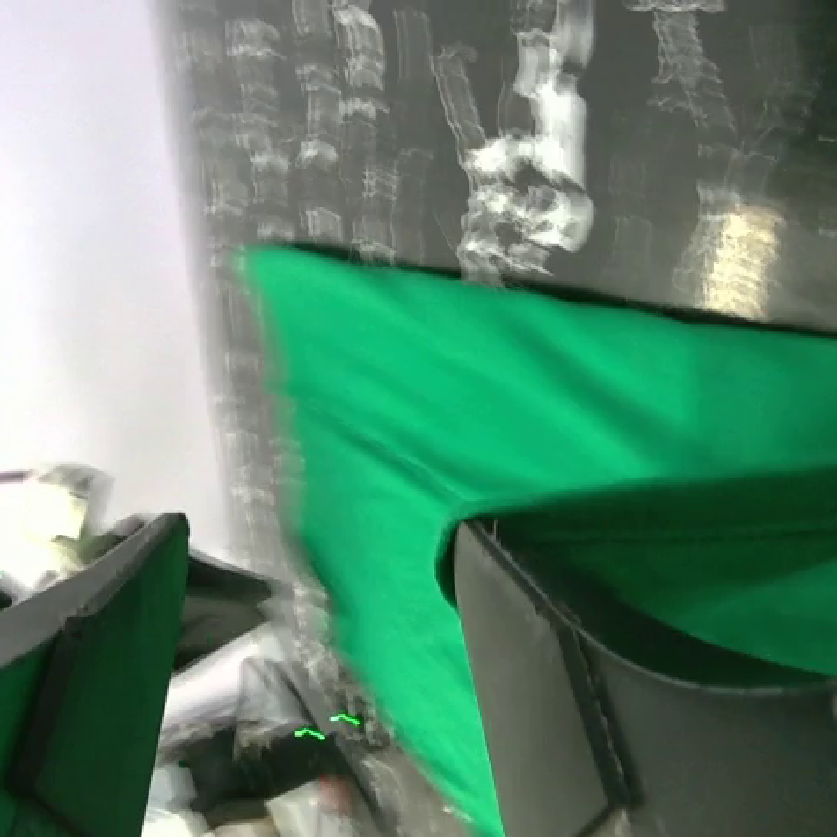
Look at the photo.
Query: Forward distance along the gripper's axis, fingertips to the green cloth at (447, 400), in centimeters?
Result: 12.4 cm
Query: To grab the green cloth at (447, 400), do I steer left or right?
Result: right
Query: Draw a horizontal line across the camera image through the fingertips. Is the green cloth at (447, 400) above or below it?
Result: above
